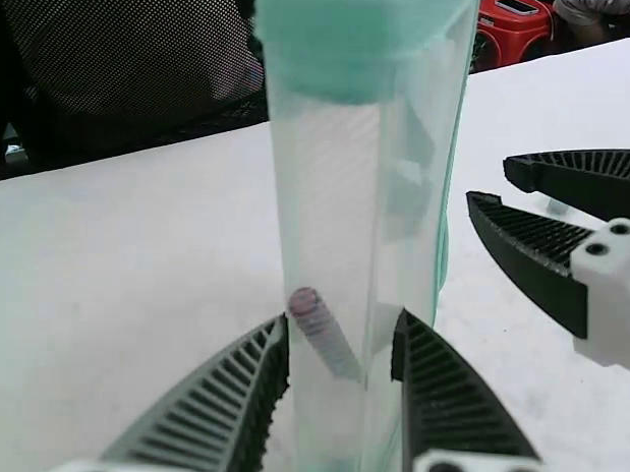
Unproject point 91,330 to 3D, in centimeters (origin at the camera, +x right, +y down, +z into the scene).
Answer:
(-14.6, 6.1, 30.0)

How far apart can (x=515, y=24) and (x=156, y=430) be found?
1.61 metres

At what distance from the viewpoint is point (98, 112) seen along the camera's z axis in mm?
582

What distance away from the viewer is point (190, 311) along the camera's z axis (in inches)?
11.85

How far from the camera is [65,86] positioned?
0.55 metres

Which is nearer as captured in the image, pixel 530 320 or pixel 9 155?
pixel 530 320

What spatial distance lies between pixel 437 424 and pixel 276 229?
0.883ft

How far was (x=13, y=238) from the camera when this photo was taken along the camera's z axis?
0.38 metres

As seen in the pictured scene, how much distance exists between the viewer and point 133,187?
1.335ft

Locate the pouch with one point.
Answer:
(366, 145)

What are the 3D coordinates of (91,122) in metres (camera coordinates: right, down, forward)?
(-0.286, -0.145, 0.592)

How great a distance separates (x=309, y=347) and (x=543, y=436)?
153 millimetres

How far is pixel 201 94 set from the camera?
2.007ft

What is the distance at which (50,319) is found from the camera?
1.018 feet

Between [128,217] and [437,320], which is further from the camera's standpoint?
[128,217]

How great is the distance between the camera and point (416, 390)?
98mm

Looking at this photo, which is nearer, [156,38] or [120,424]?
[120,424]

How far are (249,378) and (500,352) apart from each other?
197 mm
